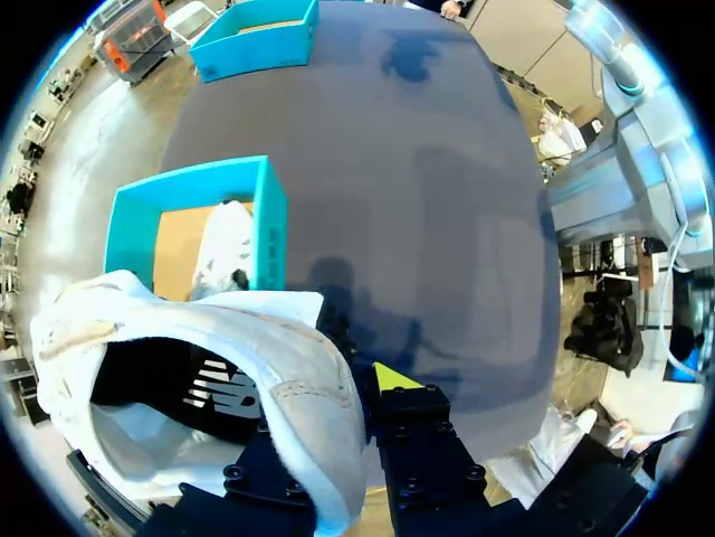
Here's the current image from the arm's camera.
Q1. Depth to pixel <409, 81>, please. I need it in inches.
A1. around 17.5 inches

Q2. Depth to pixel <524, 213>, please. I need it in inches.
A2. around 17.2 inches

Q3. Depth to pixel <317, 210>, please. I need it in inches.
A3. around 15.5 inches

